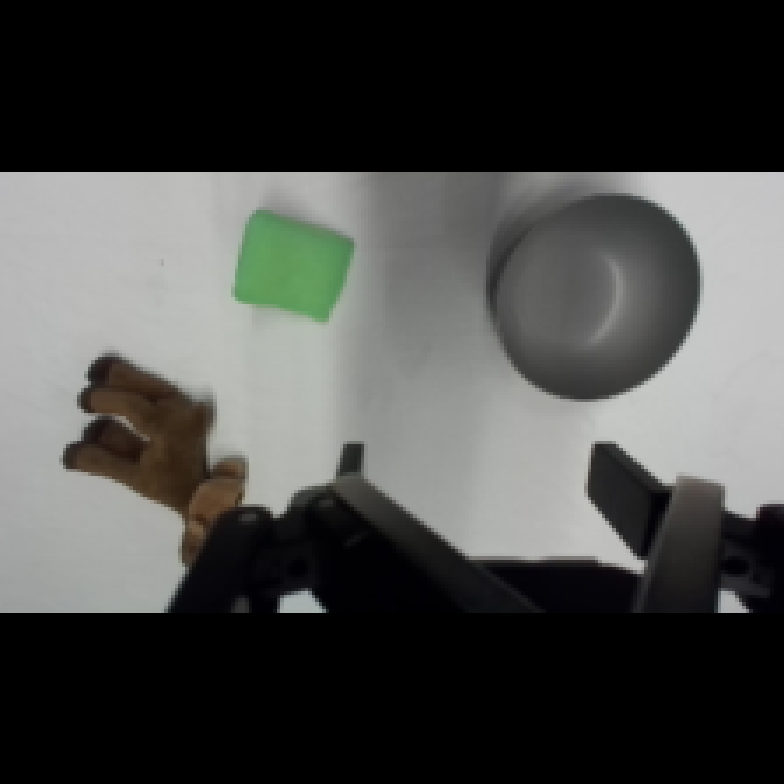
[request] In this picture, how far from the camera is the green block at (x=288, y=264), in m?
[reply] 0.370
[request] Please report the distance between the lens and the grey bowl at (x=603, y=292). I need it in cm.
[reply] 41.7
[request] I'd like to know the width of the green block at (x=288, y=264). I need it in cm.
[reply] 9.3
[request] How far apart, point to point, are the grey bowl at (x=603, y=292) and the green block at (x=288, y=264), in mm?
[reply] 302
